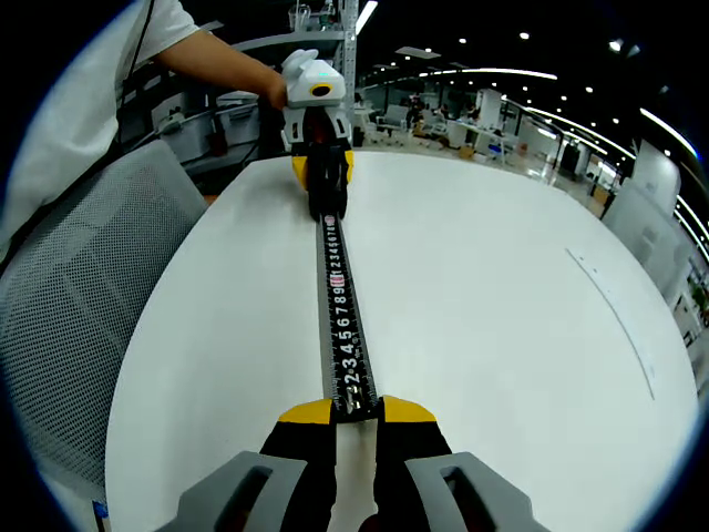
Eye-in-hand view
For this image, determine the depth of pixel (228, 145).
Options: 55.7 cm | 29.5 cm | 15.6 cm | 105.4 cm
105.4 cm
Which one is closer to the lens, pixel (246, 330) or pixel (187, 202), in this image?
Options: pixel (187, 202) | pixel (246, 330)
pixel (246, 330)
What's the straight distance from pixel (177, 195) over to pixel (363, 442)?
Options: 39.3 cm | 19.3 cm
39.3 cm
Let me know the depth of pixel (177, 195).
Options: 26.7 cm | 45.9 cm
26.7 cm
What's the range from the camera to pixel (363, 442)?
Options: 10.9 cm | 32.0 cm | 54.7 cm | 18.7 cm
10.9 cm
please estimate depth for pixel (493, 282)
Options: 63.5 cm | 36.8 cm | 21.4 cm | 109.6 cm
21.4 cm
